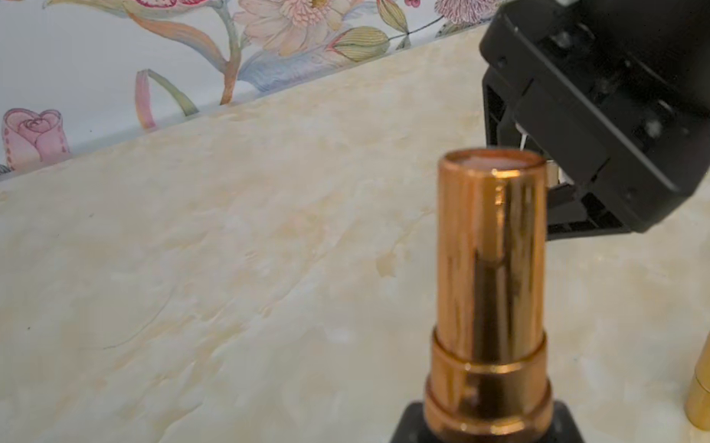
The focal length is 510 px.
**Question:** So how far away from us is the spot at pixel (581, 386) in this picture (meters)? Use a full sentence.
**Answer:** Along the camera's viewing axis, the spot at pixel (581, 386) is 0.273 m out.

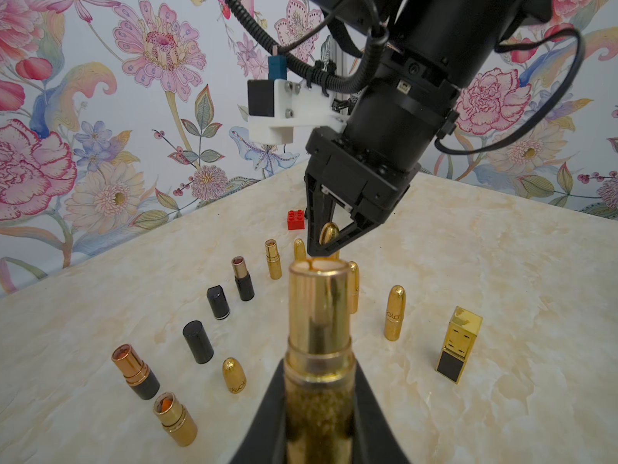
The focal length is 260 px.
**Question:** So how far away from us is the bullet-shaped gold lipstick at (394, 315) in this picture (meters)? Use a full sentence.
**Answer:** Along the camera's viewing axis, the bullet-shaped gold lipstick at (394, 315) is 0.284 m out.

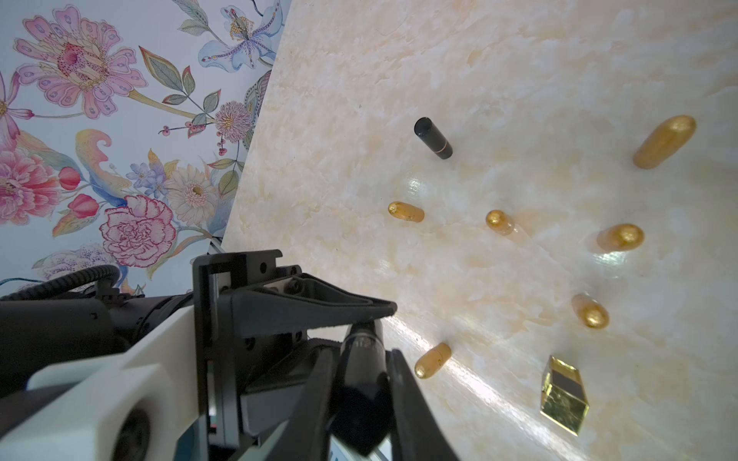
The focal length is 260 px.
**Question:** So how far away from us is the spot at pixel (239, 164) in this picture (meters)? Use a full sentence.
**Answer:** Along the camera's viewing axis, the spot at pixel (239, 164) is 0.669 m out.

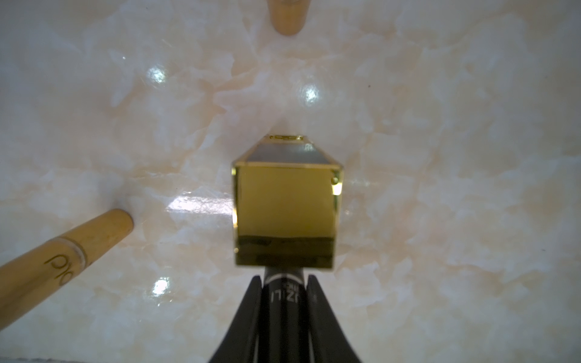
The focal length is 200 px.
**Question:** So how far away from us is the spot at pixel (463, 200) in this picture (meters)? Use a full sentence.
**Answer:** Along the camera's viewing axis, the spot at pixel (463, 200) is 0.122 m out.

